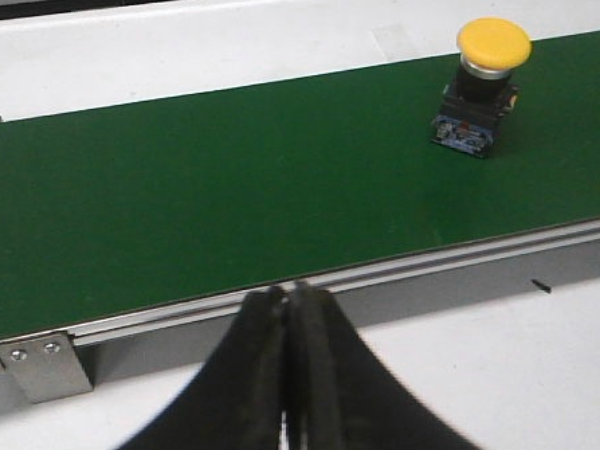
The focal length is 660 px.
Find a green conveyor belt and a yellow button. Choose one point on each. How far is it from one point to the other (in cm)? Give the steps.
Green conveyor belt: at (22, 226), depth ~ 35.9 cm
Yellow button: at (493, 43), depth ~ 33.6 cm
Gap across the image ~ 26.6 cm
Depth gap = 35.9 - 33.6 = 2.3 cm
Total distance = sqrt(gap across the image**2 + depth gap**2) = sqrt(26.6**2 + 2.3**2) = 26.7 cm
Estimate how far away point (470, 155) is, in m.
0.39
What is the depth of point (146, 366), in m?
0.38
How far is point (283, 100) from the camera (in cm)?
42.5
